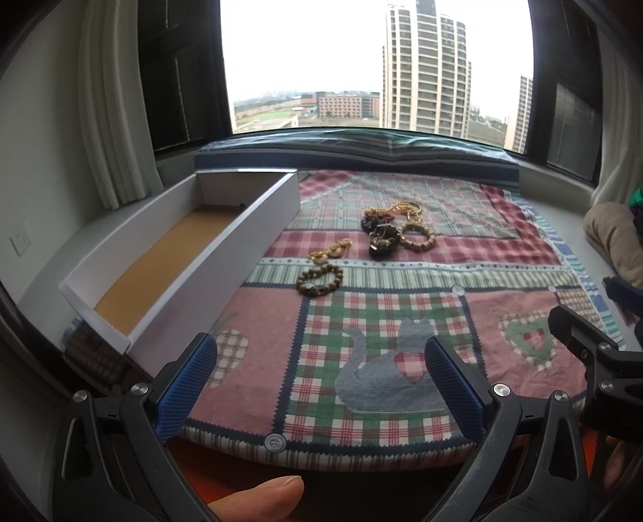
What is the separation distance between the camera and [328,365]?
0.284 metres

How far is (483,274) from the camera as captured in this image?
385 millimetres

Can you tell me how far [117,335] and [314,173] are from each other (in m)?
0.680

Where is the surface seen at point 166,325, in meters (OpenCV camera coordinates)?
(-0.177, 0.069, 0.243)

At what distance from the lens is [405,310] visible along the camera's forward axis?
34.6 centimetres

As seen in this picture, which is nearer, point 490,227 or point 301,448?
point 301,448

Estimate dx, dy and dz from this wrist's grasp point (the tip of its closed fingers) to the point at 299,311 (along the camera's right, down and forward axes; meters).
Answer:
(-0.029, 0.030, 0.222)

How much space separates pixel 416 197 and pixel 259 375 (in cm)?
57.5

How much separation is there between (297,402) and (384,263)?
0.905 ft

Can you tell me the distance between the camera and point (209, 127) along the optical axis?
0.825 metres

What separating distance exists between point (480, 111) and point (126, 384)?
127.4 centimetres

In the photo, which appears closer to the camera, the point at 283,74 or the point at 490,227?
the point at 490,227

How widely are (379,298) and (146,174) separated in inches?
37.68

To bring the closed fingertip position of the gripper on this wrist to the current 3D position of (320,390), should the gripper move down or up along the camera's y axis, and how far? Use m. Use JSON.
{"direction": "down", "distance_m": 0.106}

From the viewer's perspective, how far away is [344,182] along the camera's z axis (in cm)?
69.2

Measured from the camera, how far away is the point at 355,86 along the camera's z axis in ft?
2.389

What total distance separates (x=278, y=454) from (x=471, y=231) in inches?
21.93

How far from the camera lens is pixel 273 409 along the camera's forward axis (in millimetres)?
239

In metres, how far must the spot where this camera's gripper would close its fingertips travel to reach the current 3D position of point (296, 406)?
0.165

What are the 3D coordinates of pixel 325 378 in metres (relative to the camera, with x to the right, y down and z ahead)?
(0.008, 0.131, 0.270)

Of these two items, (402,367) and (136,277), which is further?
(136,277)

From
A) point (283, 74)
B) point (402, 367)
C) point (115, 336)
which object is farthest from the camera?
point (283, 74)

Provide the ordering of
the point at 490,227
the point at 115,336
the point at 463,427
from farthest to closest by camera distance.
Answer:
the point at 490,227, the point at 115,336, the point at 463,427

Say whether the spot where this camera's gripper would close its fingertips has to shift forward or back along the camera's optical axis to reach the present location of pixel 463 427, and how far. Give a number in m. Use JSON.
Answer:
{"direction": "back", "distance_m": 0.066}

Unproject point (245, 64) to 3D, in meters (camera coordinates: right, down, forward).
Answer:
(-0.285, -0.783, 0.696)

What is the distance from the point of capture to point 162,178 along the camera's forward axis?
2.824ft

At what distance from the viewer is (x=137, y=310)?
1.162 feet
